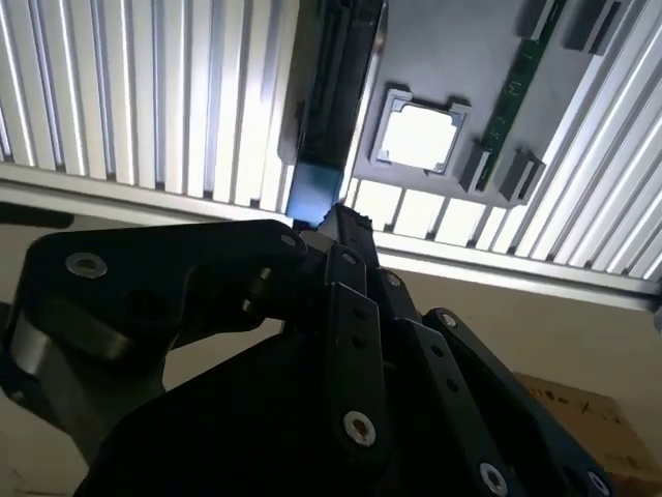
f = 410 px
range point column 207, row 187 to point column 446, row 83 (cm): 20.6
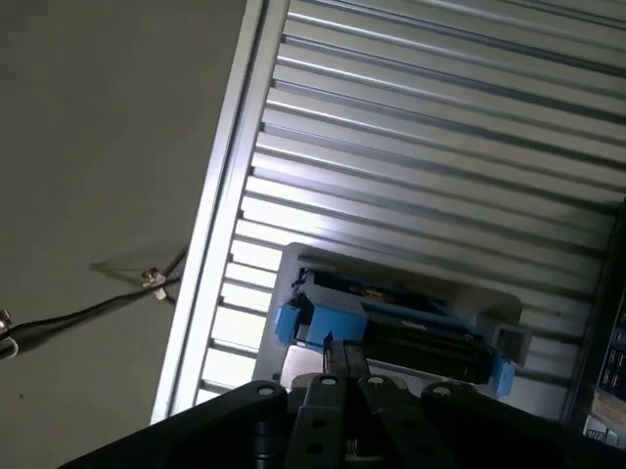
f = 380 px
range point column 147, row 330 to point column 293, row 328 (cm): 110.6
